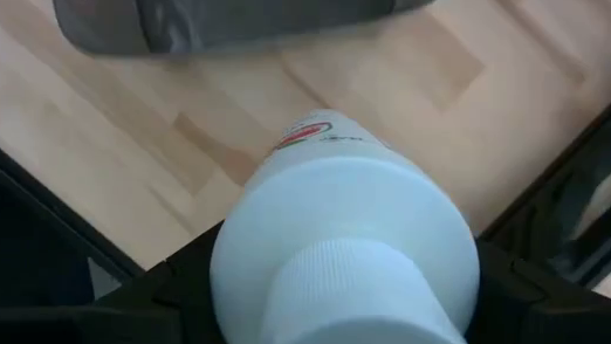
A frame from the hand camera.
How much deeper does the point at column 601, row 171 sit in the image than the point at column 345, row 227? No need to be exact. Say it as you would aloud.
seventeen centimetres

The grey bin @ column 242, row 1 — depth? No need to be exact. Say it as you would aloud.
twenty-six centimetres

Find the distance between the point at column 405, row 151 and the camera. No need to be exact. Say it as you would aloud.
twenty-seven centimetres

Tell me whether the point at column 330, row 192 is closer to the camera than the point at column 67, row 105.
yes

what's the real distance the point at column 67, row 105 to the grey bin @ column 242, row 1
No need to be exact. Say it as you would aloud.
fifteen centimetres

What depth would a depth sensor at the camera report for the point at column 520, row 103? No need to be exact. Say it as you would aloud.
twenty-seven centimetres

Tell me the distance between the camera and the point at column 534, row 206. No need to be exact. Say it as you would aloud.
twenty-five centimetres

